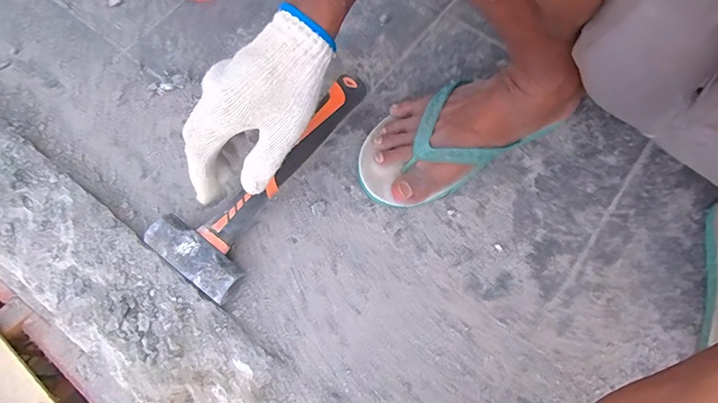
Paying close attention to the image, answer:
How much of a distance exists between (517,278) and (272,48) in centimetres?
32.0

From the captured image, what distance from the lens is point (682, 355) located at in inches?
16.09

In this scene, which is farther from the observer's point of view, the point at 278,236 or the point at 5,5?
the point at 5,5

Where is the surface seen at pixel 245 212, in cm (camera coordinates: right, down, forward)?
(-11.5, 1.1, 43.8)

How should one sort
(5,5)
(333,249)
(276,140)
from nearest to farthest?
(276,140), (333,249), (5,5)

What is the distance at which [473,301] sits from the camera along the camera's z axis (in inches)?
17.03

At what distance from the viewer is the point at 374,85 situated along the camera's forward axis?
0.534 m

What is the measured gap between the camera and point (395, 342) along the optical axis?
16.40 inches

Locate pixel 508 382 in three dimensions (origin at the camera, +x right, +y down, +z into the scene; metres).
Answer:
(0.139, 0.168, 0.401)

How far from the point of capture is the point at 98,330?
413 millimetres

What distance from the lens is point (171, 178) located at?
19.16 inches

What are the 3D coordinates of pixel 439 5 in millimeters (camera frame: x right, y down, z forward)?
(108, -263, 579)

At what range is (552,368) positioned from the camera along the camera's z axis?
0.405m

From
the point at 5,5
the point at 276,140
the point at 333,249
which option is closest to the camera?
the point at 276,140

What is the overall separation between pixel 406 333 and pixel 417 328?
1.2 centimetres

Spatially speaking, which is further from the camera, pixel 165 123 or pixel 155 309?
pixel 165 123

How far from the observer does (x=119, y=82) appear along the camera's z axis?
53.5 centimetres

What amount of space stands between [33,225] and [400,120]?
40.3cm

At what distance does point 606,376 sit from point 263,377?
0.318 m

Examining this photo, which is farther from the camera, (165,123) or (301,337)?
(165,123)

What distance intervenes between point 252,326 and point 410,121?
0.886ft

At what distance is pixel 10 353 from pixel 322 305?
0.396 metres

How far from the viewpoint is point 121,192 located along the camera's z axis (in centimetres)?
47.5
